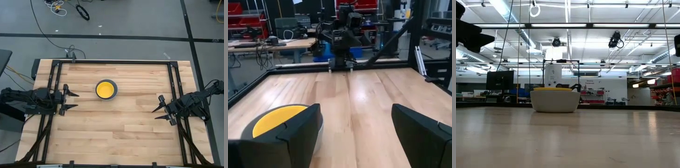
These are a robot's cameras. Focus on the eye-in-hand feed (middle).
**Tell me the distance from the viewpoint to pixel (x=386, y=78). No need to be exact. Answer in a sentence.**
In camera coordinates, pixel (x=386, y=78) has a depth of 66 cm.

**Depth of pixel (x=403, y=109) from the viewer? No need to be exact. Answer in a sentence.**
Seen from the camera, pixel (x=403, y=109) lies at a depth of 9 cm.

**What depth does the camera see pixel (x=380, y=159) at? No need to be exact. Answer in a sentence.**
The depth at pixel (x=380, y=159) is 29 cm.

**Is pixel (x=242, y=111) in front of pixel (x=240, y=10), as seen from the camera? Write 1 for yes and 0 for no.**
1

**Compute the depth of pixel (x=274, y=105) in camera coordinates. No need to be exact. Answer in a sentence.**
The distance from the camera to pixel (x=274, y=105) comes out to 49 cm.

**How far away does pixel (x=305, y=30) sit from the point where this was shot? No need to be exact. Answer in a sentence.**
The depth of pixel (x=305, y=30) is 254 cm.

